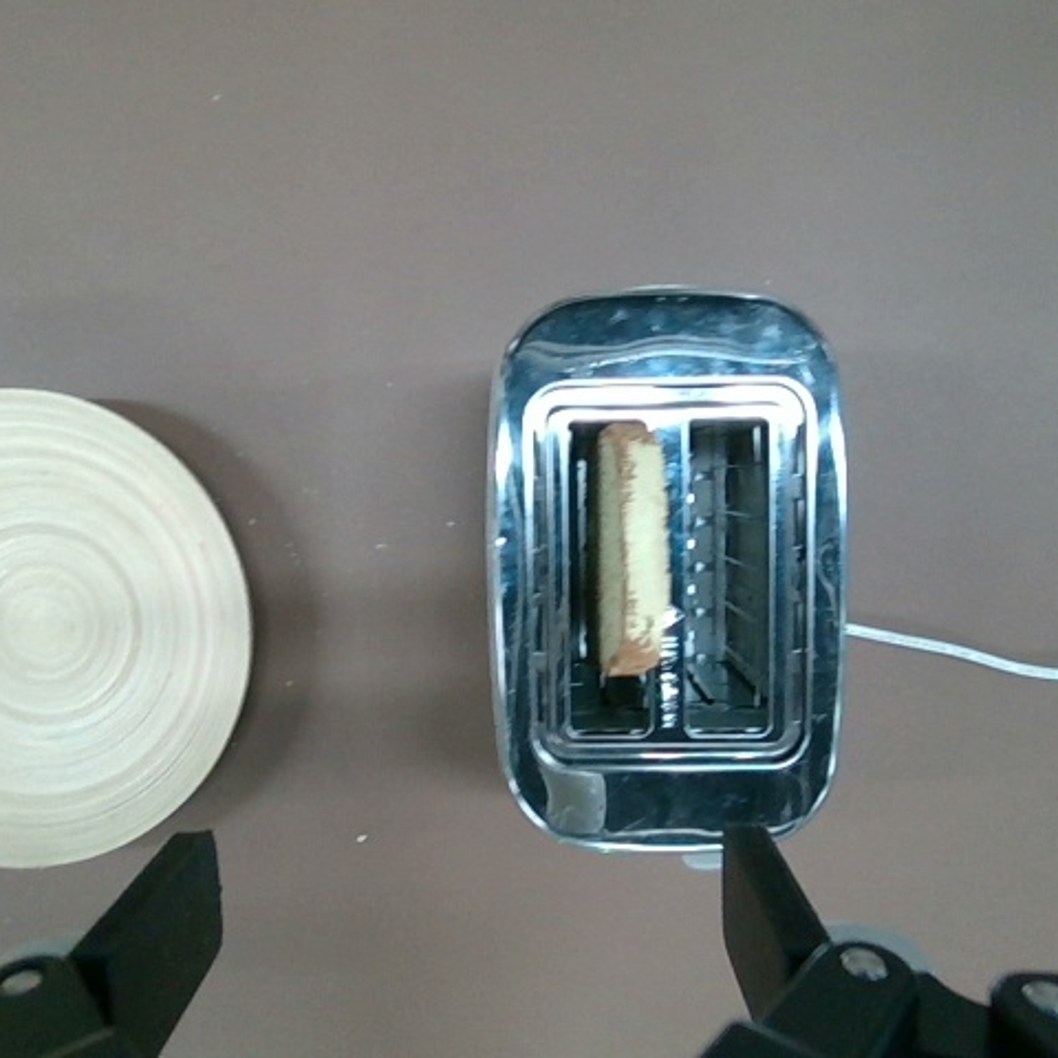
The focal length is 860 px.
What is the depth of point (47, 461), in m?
0.54
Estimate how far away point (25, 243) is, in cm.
55.1
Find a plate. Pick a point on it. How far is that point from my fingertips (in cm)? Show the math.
Where the fingertips would meet: at (471, 843), depth ≈ 16.4 cm
Plate: at (34, 644), depth ≈ 55.9 cm
Ahead = object depth - fingertip depth = 55.9 - 16.4 = 39.5 cm
Right of the fingertips ≈ -31.5 cm
Down from the fingertips ≈ 1.4 cm
Distance = sqrt(ahead^2 + right^2 + down^2) = sqrt(39.5^2 + (-31.5)^2 + 1.4^2) = 50.5 cm
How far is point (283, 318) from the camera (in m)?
0.55
